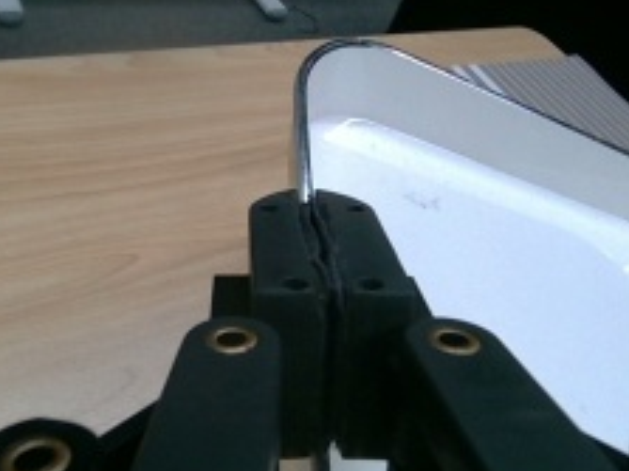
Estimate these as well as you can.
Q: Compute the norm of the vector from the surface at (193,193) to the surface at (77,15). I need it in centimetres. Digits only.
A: 132.2
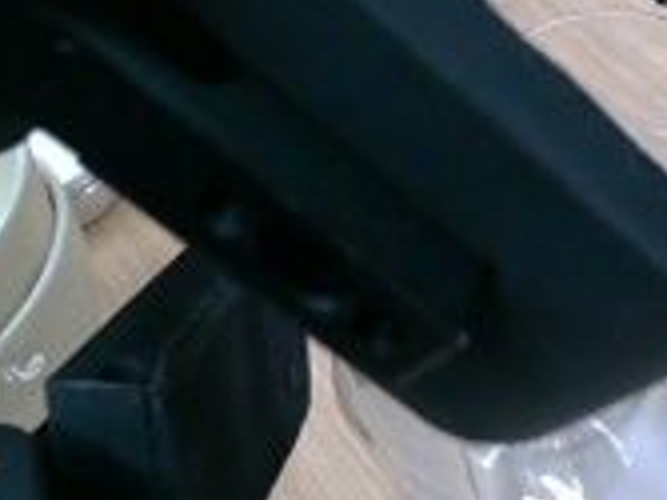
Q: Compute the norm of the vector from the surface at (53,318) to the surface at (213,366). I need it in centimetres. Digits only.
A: 17.9
